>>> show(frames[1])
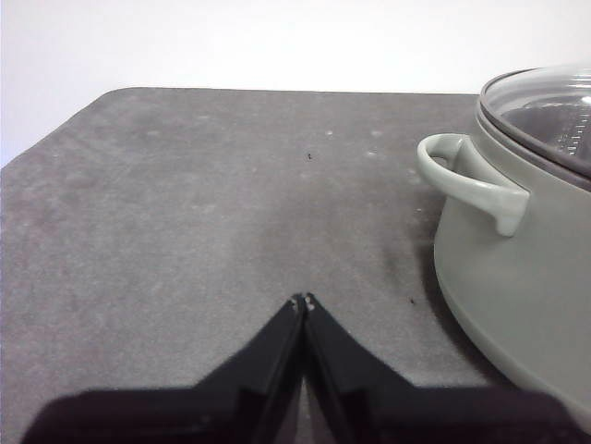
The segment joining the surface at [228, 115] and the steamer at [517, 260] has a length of twenty inches.
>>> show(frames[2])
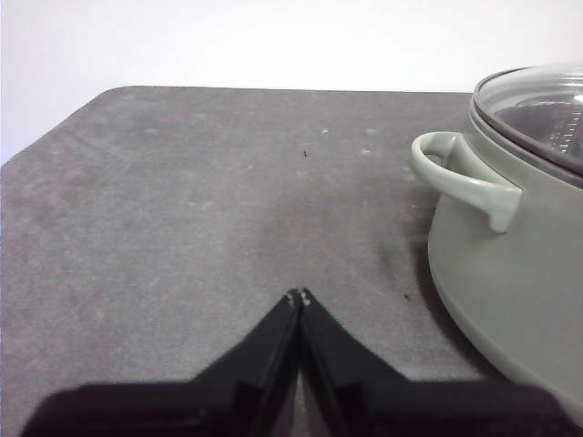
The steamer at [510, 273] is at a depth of eight inches.
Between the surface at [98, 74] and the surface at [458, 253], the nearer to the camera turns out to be the surface at [458, 253].
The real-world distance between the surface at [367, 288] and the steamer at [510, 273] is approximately five inches.
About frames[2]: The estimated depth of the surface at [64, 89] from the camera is thirty inches.
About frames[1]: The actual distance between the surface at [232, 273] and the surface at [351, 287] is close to four inches.
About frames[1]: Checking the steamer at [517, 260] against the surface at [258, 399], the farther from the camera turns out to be the steamer at [517, 260].
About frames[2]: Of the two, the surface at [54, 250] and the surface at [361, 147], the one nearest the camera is the surface at [54, 250].
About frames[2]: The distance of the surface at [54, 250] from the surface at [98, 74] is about twenty inches.
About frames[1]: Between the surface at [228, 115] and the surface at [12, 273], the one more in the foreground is the surface at [12, 273].
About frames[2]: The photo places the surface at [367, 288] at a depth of twelve inches.
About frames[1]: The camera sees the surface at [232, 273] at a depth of thirteen inches.
